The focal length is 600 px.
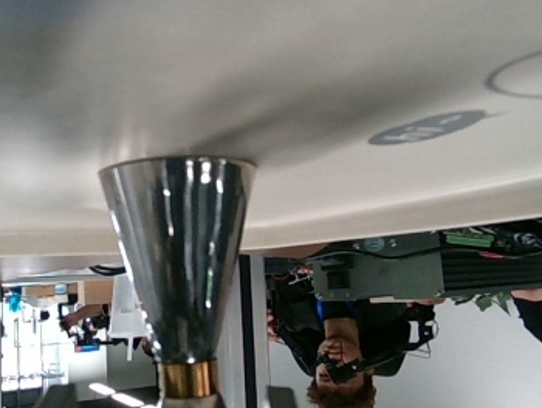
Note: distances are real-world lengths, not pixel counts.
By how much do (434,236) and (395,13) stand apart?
389 mm

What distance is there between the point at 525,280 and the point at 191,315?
458 mm

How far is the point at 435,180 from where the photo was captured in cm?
19.8

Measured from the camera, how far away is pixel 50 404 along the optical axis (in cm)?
14.2

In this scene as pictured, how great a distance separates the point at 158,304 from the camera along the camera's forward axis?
5.75 inches

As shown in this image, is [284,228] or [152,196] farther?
[284,228]

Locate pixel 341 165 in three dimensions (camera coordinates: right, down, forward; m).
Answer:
(0.018, -0.010, 0.162)

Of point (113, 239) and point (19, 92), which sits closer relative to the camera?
point (19, 92)

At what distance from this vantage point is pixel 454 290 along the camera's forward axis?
0.449 metres

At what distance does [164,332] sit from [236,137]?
5.5cm

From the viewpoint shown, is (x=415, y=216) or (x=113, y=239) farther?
(x=113, y=239)

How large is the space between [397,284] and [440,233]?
0.053m

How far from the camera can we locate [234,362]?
0.447 metres

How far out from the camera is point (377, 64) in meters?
0.086

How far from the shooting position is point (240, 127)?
116 mm

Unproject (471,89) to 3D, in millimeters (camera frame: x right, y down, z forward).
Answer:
(32, -19, 102)

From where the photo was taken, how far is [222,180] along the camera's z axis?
142 millimetres

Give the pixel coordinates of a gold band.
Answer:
(186,379)
